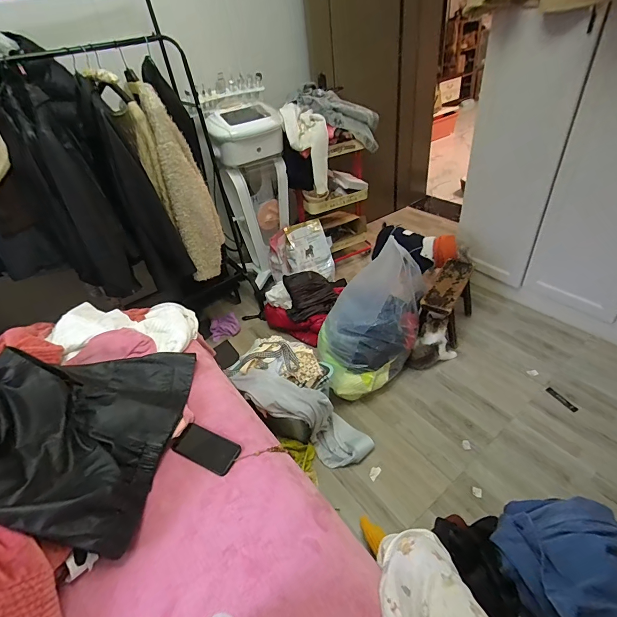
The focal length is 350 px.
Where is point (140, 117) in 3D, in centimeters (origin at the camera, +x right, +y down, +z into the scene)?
(-56.9, -64.5, 119.6)

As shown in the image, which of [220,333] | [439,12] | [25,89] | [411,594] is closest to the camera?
[411,594]

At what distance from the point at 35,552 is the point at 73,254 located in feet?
2.968

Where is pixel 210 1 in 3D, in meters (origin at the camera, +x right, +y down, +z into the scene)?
(-0.455, -1.424, 1.643)

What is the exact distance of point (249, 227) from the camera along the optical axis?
1.849 meters

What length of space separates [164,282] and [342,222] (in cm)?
114.9

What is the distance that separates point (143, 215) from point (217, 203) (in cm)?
58.6

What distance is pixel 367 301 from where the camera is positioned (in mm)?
1361

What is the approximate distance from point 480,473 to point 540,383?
1.541 ft

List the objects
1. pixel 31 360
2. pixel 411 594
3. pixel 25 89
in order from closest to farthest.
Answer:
pixel 411 594, pixel 31 360, pixel 25 89

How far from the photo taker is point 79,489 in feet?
2.243

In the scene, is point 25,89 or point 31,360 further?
point 25,89

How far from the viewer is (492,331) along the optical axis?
1.642m

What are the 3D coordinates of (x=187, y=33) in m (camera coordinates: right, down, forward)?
(-0.595, -1.349, 1.734)

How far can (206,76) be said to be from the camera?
1.602 m

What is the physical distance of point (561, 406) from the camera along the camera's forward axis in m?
1.309

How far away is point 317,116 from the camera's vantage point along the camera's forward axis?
66.50 inches

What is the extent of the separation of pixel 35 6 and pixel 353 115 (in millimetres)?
1327

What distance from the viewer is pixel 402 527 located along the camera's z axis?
1074 millimetres

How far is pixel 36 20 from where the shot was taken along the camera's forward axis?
51.19 inches

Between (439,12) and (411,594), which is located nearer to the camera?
(411,594)

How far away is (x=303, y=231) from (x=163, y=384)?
1.208 m
